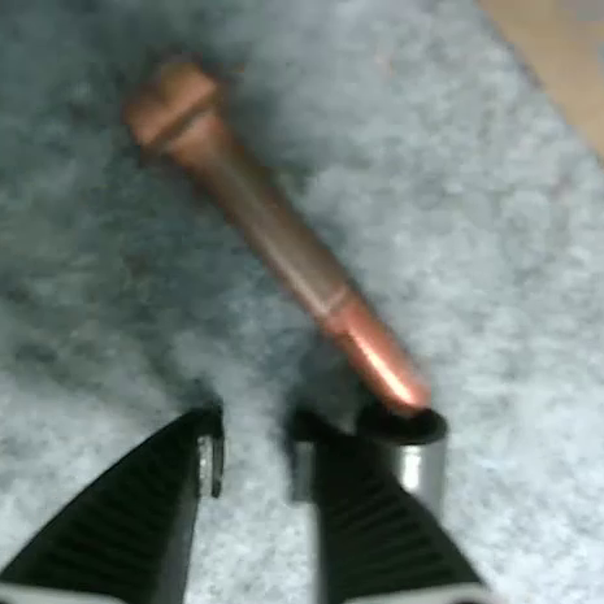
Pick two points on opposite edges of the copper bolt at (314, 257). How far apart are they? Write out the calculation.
Actual size ≈ 6.3 cm
Endpoints: (151, 85), (411, 359)
Size in the image = sqrt((411 - 151)^2 + (359 - 85)^2) = 378 px
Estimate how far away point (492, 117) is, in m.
0.09
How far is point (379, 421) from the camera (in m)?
0.11
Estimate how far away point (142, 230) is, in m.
0.10
